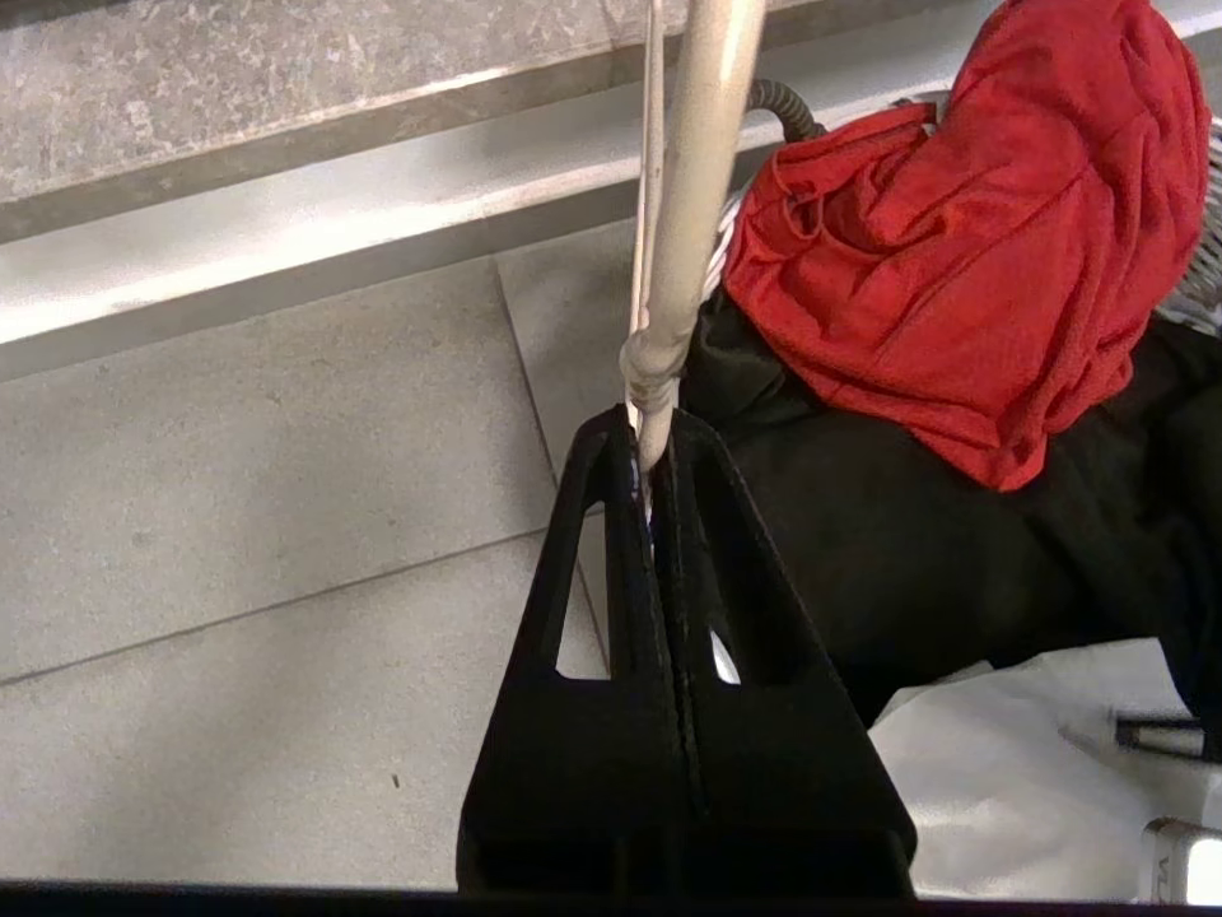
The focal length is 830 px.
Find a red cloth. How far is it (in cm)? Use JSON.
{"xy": [956, 259], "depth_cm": 33.8}
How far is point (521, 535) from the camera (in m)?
0.690
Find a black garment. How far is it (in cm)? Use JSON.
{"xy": [1188, 533], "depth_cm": 37.3}
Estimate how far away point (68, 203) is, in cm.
44.5
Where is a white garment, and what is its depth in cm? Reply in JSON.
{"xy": [1035, 800], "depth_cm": 30.5}
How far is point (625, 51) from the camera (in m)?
0.448
